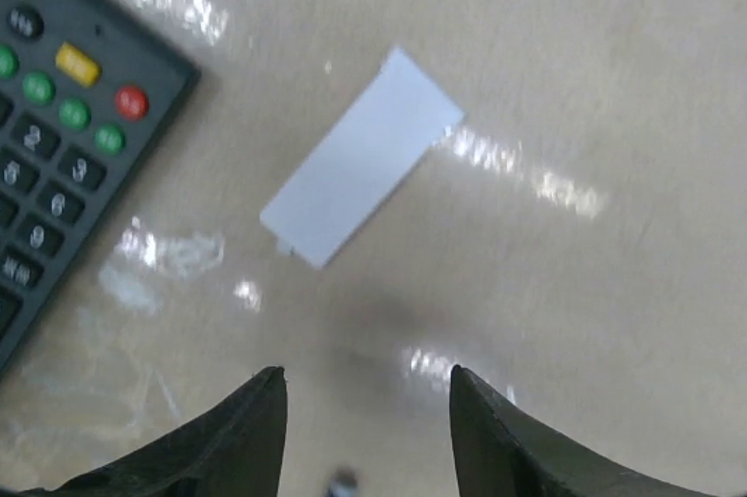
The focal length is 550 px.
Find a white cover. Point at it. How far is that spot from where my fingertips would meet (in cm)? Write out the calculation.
Where the fingertips would meet: at (366, 379), depth: about 14.9 cm
White cover: at (361, 157), depth: about 15.7 cm
Ahead = object depth - fingertip depth = 15.7 - 14.9 = 0.8 cm
Right of the fingertips: about -0.2 cm
Down from the fingertips: about -6.2 cm
Total distance = sqrt(ahead^2 + right^2 + down^2) = sqrt(0.8^2 + (-0.2)^2 + (-6.2)^2) = 6.3 cm
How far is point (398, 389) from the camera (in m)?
0.183
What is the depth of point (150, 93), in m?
0.136
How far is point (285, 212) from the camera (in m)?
0.162
